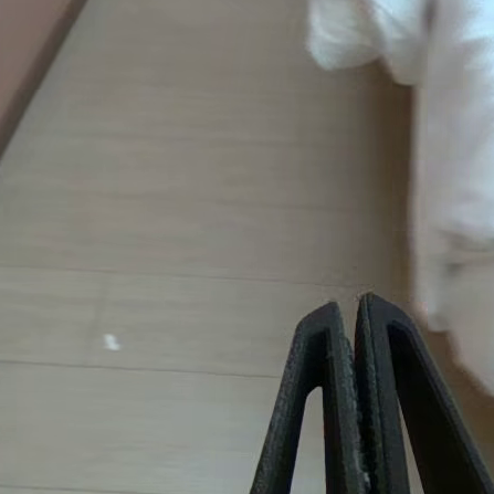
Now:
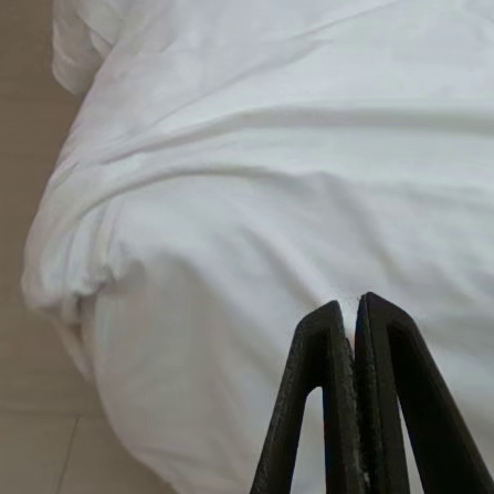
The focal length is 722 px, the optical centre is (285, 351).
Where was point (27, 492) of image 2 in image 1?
[257, 446]
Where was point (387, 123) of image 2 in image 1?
out of view
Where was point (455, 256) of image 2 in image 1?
out of view
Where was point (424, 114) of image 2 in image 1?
out of view
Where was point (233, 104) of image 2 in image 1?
out of view
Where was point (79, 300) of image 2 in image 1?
out of view
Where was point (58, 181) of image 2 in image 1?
out of view
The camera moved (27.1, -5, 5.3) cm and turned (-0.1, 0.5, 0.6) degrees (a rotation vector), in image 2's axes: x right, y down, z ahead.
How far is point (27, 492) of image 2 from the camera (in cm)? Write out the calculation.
Same point in image 1: (257, 446)
Lens distortion: small
Corrected for the turn = (257, 446) rotated by (0.1, -0.5, -0.6) degrees = (252, 445)
Parallax in x = 252 − 27 = 225 px
Pixels from centre = 252 − 285 = -33 px
Depth = (focal length × move right − pixels from centre × move ahead) ÷ parallax = (722 × 27.1 − (-33) × 5.3) ÷ 225 = (19566.2 − (-174.9)) ÷ 225 = 19741.1 ÷ 225 = 87.7 cm
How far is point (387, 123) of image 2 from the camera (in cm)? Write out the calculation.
Same point in image 1: out of view, so can't triangulate
Depth by eye ≈ 39.2 cm
